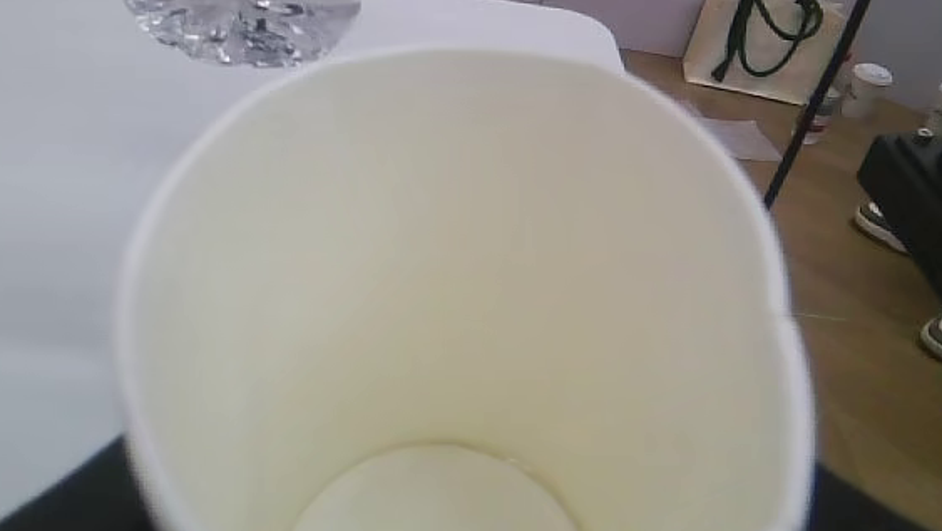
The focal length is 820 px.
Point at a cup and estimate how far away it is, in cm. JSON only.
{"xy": [870, 81], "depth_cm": 210.9}
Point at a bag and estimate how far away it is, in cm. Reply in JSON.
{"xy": [773, 52], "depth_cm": 213.9}
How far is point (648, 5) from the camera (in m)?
2.156
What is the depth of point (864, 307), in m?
1.514
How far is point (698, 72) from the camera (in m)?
2.191
